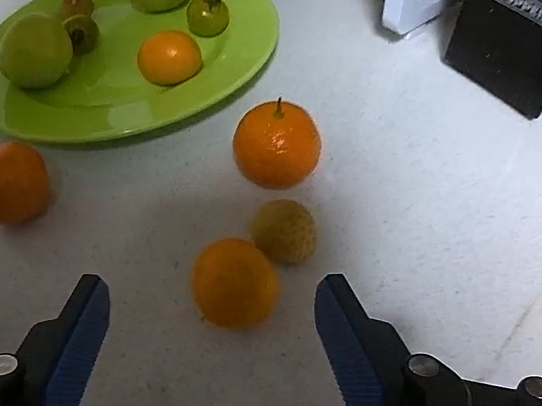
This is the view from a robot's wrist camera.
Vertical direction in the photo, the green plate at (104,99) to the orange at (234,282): down.
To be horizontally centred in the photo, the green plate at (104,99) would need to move right.
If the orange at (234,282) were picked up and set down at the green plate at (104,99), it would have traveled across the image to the left.
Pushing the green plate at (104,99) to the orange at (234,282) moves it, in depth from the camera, closer
